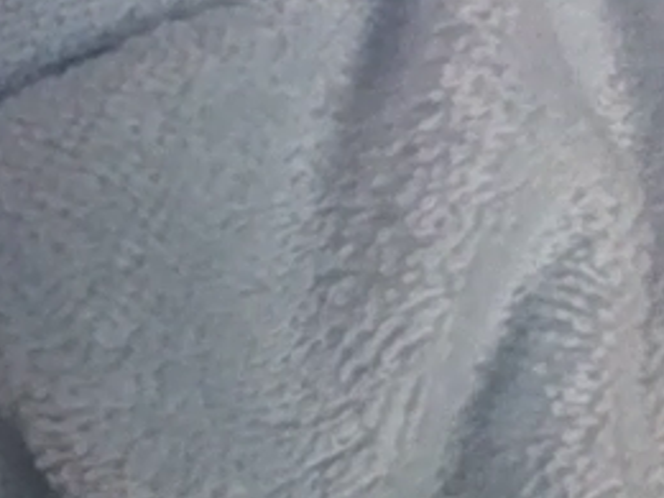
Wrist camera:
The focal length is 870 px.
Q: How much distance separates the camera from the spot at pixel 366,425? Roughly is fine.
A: 8 centimetres
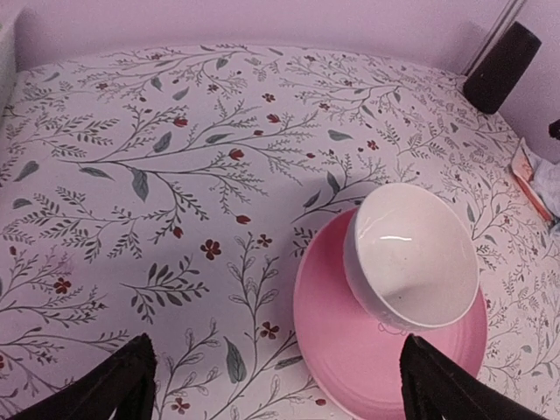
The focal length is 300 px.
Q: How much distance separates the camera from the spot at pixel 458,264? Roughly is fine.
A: 21 centimetres
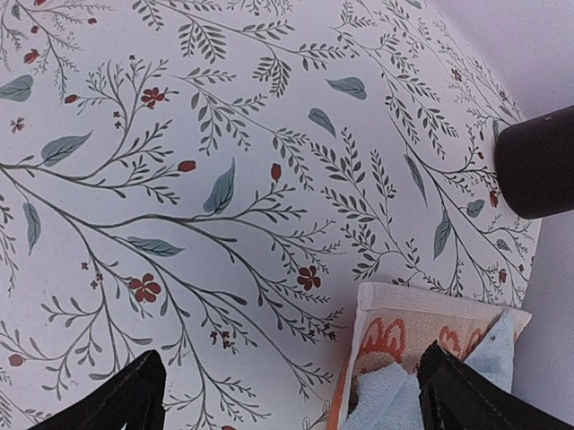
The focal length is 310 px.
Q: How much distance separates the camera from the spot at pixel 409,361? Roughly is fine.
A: 18 centimetres
